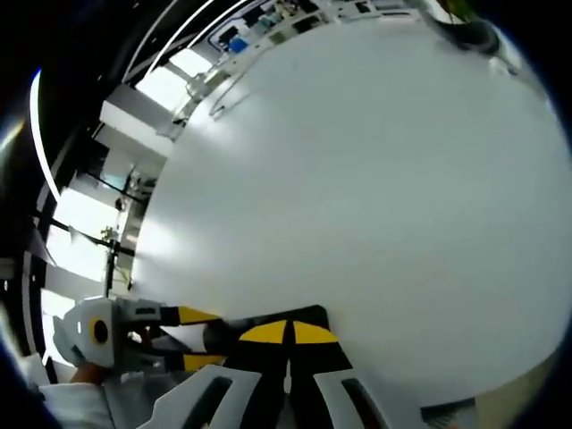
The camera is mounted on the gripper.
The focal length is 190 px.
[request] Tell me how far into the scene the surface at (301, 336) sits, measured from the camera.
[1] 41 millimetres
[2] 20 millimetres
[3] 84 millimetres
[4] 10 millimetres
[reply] [3]
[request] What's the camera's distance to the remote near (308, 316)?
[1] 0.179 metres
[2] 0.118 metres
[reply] [2]
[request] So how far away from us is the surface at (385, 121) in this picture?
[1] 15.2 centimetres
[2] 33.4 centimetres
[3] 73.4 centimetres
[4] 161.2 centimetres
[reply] [1]
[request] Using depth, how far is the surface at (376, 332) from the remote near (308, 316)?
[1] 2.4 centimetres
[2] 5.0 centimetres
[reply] [2]
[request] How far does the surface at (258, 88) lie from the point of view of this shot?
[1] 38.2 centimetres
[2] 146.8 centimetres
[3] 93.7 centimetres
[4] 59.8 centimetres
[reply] [1]
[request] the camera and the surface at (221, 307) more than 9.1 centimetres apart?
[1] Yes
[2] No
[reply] [1]
